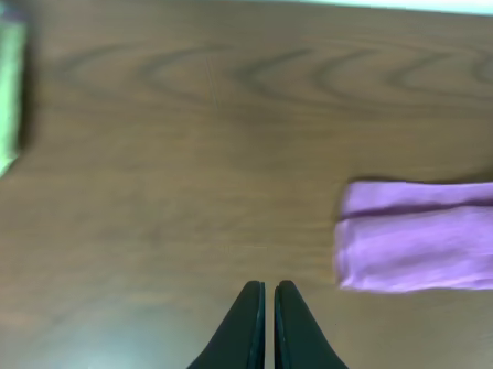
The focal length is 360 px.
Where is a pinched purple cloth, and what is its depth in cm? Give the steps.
Position in the image: (479, 236)
Opposite edges: (476, 289), (477, 184)
Apparent size = sqrt((477 - 476)^2 + (289 - 184)^2) = 105 px
Actual size ≈ 13.0 cm
Depth = focal length * actual size / apparent size = 360 * 13.0 / 105 = 44.6 cm
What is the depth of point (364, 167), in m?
0.434
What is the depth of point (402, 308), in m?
0.408
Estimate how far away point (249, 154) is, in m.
0.406
